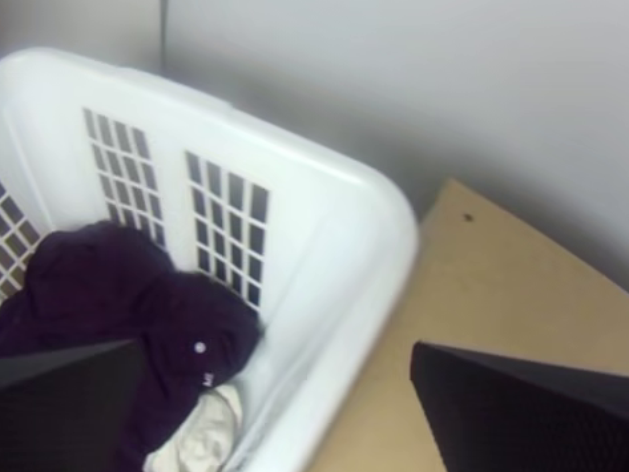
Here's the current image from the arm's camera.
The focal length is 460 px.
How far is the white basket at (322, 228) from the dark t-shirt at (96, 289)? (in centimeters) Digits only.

25.1

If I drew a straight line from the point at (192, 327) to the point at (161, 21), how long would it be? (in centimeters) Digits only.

38.4

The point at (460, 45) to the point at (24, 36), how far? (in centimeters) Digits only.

77.9

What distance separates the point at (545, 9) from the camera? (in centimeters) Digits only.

30.3

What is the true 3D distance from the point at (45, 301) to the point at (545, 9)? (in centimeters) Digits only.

52.7

